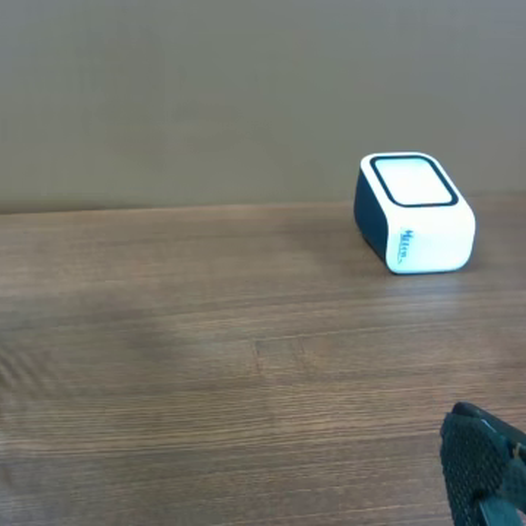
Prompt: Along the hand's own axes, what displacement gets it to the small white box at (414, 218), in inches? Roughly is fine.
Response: 8 in to the right, 3 in down and 14 in forward

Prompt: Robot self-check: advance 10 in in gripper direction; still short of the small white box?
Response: yes

